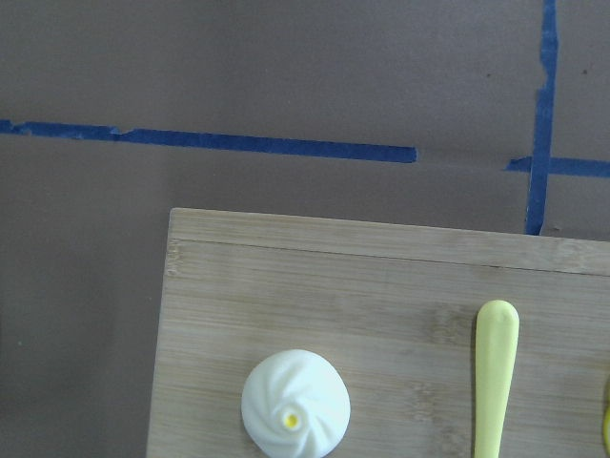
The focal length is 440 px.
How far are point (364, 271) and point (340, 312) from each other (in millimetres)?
28

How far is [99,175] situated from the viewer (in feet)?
0.972

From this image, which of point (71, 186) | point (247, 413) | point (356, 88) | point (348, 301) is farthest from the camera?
point (71, 186)

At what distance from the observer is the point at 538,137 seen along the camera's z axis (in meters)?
0.263

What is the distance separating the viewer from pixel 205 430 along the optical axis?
0.262 meters

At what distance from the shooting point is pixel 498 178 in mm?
265

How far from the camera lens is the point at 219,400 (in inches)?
10.30

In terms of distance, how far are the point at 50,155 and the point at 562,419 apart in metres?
0.355

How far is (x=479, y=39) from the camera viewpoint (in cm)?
26.9

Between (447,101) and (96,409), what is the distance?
0.299 m

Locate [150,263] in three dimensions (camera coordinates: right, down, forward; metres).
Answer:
(-0.102, 0.024, 0.289)

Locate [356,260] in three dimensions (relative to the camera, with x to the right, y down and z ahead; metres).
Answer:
(0.030, 0.019, 0.257)

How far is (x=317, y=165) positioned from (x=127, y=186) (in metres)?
0.128

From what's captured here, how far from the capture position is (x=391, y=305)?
253 mm

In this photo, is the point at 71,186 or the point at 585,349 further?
the point at 71,186

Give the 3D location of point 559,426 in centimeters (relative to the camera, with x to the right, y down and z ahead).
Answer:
(13.7, 10.8, 23.8)

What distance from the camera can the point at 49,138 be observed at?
0.990ft

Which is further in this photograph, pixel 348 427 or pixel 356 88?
pixel 356 88

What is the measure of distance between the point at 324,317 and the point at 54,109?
9.10 inches

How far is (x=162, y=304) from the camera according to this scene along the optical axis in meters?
0.270

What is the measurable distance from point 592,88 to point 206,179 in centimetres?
24.2

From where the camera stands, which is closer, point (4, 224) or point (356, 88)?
point (356, 88)

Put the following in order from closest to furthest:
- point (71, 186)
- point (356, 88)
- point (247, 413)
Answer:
point (247, 413) → point (356, 88) → point (71, 186)
